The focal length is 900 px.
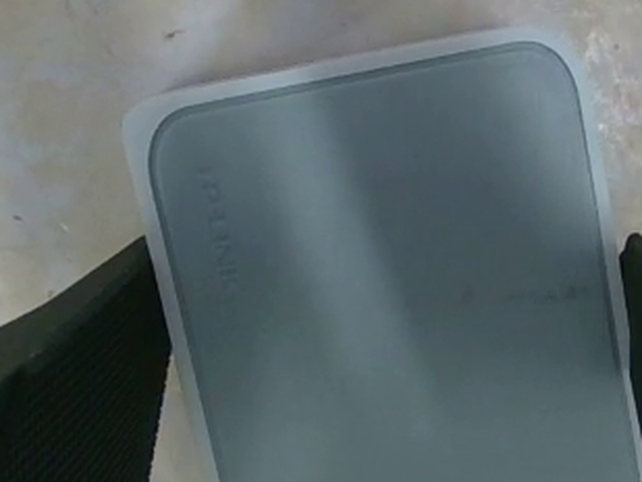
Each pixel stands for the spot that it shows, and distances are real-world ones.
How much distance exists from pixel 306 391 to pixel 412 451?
0.062 feet

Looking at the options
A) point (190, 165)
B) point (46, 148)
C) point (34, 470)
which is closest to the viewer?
point (34, 470)

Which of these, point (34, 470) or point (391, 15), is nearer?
point (34, 470)

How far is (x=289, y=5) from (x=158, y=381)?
2.50 inches

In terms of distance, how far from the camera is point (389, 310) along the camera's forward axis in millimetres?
136

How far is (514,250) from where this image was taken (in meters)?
0.135

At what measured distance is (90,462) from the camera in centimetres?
10.8

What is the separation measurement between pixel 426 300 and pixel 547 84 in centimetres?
3.7

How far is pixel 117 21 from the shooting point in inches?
5.89

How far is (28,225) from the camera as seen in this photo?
0.157 m

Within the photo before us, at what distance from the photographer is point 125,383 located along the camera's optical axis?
0.120m

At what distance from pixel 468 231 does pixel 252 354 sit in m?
0.037

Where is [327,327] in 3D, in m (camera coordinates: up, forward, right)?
(-0.013, 0.137, 0.001)

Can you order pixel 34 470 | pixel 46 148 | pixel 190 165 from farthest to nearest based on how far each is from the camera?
pixel 46 148
pixel 190 165
pixel 34 470

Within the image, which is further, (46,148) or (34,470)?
(46,148)

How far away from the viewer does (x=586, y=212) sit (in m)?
0.134

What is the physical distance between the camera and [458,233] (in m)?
0.134

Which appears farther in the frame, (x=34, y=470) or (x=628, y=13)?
(x=628, y=13)

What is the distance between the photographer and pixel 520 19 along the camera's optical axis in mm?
149

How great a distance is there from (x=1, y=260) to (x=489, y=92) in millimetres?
88

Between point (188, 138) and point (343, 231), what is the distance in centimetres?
2.6

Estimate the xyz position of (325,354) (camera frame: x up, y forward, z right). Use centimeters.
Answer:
(-1.7, 13.8, 0.1)

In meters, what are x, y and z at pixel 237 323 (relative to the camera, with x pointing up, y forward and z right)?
(-0.012, 0.137, -0.012)
